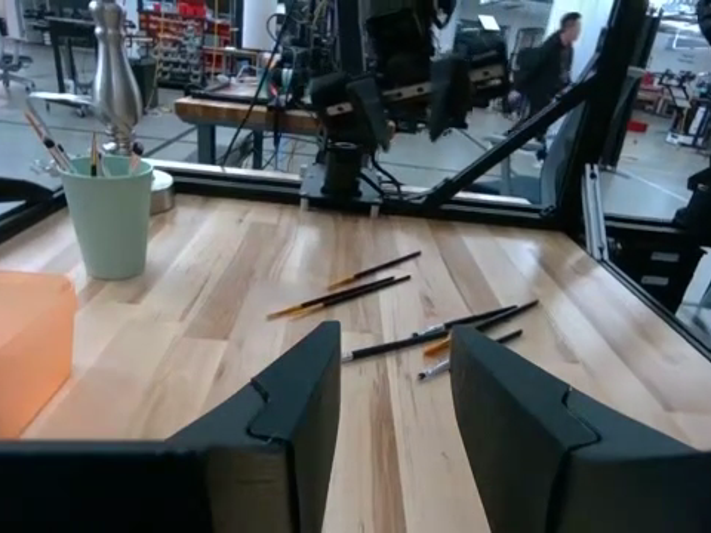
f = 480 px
> If a hook dragged the pale green cup horizontally until it reached the nearer side edge of the picture, would it move right or left?
A. left
B. right
A.
> Which half of the picture (left or right) would you mask so that the pale green cup stays visible?
A. right
B. left
A.
